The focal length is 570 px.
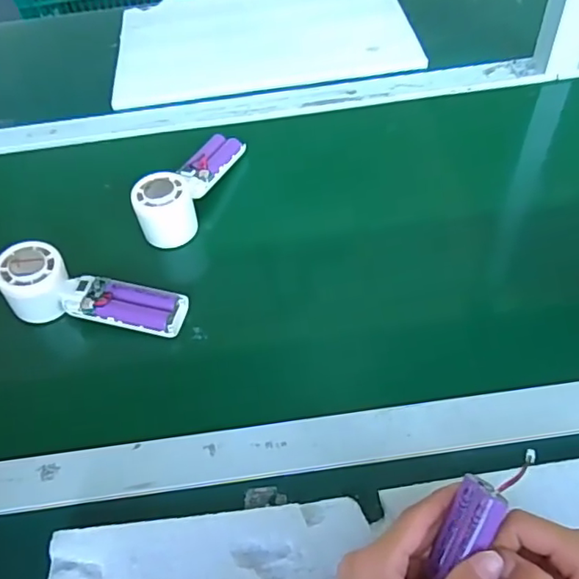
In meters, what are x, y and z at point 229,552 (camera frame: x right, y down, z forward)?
(-0.040, 0.175, 0.377)

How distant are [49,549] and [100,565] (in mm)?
37

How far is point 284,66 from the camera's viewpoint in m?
0.922

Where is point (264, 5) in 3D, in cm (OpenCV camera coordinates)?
(-4.0, -44.7, 89.2)

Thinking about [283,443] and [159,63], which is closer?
[283,443]

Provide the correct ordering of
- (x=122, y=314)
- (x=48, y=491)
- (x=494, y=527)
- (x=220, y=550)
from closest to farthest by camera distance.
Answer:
(x=494, y=527) < (x=220, y=550) < (x=48, y=491) < (x=122, y=314)

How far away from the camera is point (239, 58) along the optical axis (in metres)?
0.920

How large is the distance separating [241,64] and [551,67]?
1.545 ft

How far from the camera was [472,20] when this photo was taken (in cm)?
77.4

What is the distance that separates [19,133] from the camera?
708 millimetres

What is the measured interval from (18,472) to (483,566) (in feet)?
1.114

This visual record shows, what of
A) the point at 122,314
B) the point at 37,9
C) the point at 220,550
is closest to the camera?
the point at 220,550

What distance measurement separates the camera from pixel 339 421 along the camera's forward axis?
1.433ft

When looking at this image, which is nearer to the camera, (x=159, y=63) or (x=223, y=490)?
(x=223, y=490)

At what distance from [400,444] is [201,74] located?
2.349 ft

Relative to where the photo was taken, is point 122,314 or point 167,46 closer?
point 122,314

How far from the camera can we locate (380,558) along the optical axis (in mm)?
310

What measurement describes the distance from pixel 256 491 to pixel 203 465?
0.046 meters

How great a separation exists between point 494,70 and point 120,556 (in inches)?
26.51

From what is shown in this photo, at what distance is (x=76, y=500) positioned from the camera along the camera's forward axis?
41.0cm

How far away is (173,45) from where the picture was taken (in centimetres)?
89.6

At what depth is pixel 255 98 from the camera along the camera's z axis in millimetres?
711

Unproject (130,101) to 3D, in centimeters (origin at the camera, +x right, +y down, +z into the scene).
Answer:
(-25.0, -29.7, 89.2)
